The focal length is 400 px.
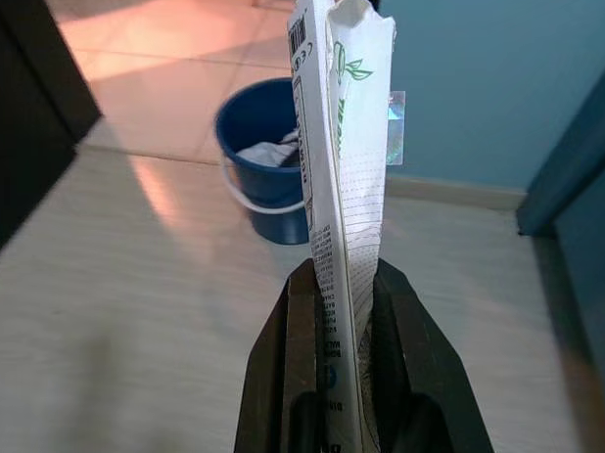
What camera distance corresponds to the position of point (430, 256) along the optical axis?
872 millimetres

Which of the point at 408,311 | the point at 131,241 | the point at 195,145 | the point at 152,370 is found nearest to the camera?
the point at 408,311

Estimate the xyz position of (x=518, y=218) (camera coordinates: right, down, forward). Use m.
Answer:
(0.505, -0.019, 0.931)

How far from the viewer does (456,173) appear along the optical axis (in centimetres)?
88.8

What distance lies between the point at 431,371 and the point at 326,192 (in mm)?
39

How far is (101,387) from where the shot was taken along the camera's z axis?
76.5 cm

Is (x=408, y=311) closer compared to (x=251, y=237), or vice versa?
(x=408, y=311)

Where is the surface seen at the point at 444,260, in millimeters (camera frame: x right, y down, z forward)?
(310, 74, 868)

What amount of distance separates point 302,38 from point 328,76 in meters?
0.015

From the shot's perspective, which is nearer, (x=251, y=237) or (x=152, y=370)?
(x=152, y=370)

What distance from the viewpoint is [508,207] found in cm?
93.5

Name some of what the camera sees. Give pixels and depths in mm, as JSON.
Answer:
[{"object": "thin pouch", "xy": [342, 196], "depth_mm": 83}]

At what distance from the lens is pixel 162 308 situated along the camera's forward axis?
2.688ft

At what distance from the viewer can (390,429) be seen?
0.071 meters

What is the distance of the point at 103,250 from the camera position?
889 millimetres

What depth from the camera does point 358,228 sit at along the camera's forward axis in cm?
8.3

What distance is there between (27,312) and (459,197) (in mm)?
976

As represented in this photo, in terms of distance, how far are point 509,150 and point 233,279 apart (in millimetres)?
633
